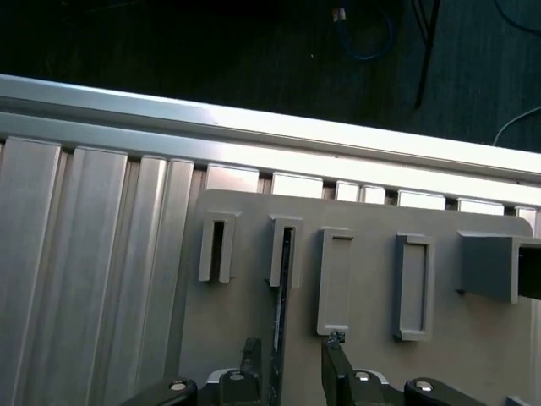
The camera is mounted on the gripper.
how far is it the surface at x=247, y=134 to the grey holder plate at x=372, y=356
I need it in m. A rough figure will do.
0.15 meters.
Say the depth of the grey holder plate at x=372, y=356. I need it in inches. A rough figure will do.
8 inches.
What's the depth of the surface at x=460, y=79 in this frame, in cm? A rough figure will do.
110 centimeters.
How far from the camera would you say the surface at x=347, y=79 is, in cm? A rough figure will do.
107 centimeters.
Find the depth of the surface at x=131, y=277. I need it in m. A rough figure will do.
0.19 meters.
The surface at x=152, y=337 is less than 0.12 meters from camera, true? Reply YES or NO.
NO.
